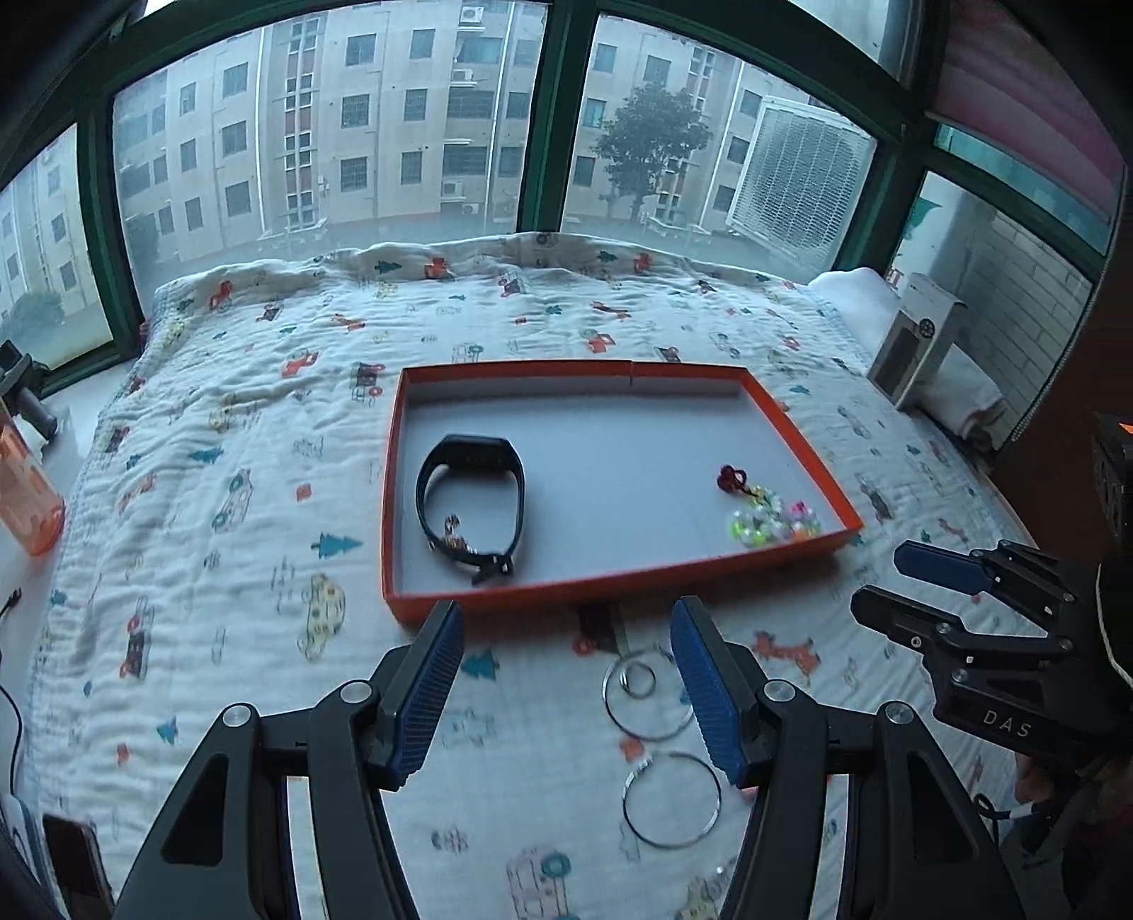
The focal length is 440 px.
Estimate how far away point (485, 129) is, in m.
0.38
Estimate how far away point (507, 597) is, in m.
0.20
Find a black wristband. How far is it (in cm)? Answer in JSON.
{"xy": [458, 451], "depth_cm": 26.4}
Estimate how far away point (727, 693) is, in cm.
7.6
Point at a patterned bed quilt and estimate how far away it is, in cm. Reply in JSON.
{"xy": [218, 573], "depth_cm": 19.8}
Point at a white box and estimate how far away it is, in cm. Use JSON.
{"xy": [891, 375], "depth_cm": 44.7}
